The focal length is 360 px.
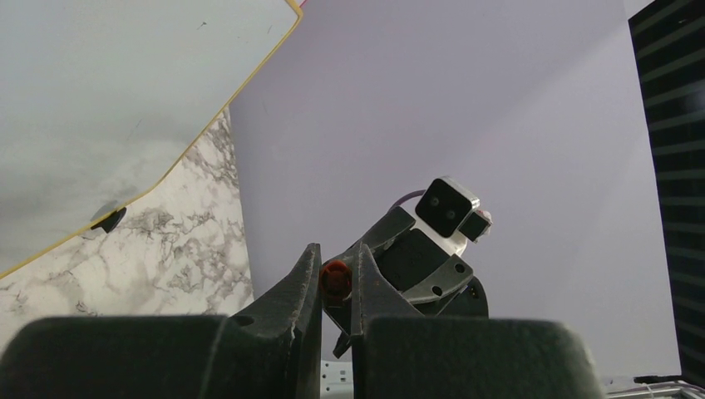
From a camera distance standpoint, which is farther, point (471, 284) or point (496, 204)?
point (496, 204)

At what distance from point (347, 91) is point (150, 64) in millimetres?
705

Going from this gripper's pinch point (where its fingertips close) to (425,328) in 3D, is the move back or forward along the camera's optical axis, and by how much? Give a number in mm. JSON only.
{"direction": "back", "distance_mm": 115}

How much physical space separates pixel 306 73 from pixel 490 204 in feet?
1.743

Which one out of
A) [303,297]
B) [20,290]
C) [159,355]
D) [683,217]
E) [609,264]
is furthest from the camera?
[683,217]

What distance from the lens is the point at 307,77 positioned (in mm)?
864

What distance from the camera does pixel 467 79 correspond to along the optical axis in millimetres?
843

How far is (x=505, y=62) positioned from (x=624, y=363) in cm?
74.0

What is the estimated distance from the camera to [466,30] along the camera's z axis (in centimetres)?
84.3

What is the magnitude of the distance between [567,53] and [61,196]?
964mm

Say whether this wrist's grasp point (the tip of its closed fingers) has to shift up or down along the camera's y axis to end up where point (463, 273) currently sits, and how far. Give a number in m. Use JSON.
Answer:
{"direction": "down", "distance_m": 0.033}

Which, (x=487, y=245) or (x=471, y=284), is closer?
(x=471, y=284)

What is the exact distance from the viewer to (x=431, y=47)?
2.788 ft

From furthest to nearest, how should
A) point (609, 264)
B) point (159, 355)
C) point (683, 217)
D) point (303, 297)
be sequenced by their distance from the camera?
point (683, 217), point (609, 264), point (303, 297), point (159, 355)

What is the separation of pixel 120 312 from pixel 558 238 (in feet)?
2.752

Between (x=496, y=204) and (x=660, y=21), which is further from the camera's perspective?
(x=660, y=21)

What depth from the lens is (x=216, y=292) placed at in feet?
2.106

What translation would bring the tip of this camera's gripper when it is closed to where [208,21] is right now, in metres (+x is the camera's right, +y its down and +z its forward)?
(-0.076, -0.122, 0.053)

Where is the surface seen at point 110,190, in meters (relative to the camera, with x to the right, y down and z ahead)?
(-0.211, -0.011, 0.307)

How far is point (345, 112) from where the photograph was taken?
2.821 ft

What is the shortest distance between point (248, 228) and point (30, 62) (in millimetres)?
762

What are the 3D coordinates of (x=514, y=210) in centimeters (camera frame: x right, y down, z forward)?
(36.3, 1.6, 82.3)

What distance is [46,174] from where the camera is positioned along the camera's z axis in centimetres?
19.3

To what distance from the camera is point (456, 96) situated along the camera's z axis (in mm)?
845

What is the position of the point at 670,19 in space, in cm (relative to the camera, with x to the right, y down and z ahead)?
(142.4, -83.4, 161.6)

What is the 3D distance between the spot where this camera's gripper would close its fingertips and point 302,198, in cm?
72.1

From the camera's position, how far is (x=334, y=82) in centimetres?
86.2
